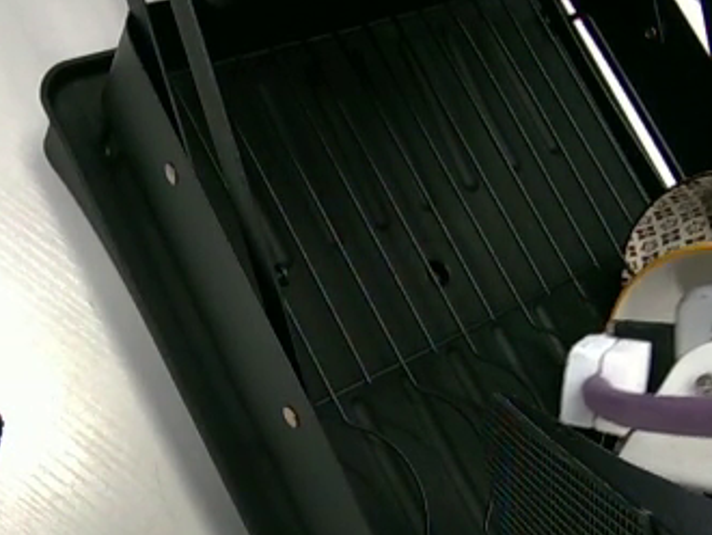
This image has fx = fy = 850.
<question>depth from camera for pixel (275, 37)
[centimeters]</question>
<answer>38.9 cm.</answer>
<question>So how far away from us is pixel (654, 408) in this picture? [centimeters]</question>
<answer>18.0 cm.</answer>
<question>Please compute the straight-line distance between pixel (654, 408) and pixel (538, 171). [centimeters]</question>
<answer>29.7 cm.</answer>
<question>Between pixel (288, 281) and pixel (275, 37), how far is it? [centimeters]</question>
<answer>11.2 cm.</answer>
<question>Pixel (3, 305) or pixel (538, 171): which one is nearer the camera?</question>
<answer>Pixel (3, 305).</answer>
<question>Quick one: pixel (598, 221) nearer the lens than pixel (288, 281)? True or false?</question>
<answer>False.</answer>
